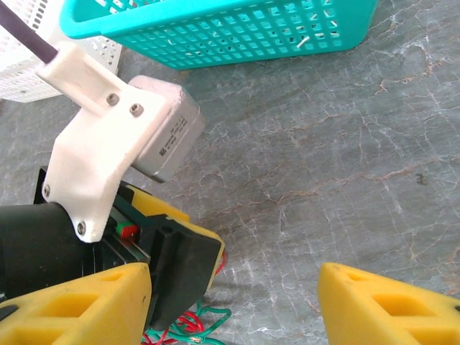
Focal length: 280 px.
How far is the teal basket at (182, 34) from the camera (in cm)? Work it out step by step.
True size: about 22.8 cm
Edge pixels: (67, 34), (365, 34)
Apparent size = 365 - 67 = 298 px
Distance = focal length * true size / apparent size = 280 * 22.8 / 298 = 21.4 cm
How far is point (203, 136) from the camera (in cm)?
26.5
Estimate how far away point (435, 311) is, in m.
0.06
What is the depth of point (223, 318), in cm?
20.4
